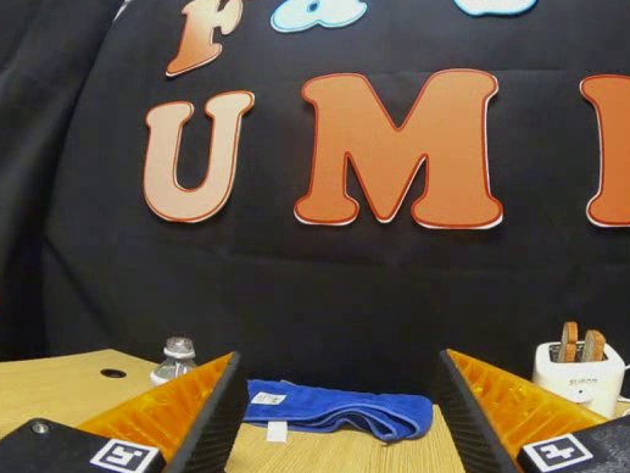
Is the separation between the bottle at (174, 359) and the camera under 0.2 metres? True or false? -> False.
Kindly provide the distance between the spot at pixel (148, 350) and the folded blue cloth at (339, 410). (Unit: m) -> Approx. 0.455 metres.
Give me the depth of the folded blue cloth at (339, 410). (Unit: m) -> Approx. 0.509 metres.
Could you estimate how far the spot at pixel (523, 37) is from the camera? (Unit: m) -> Approx. 0.499 metres.
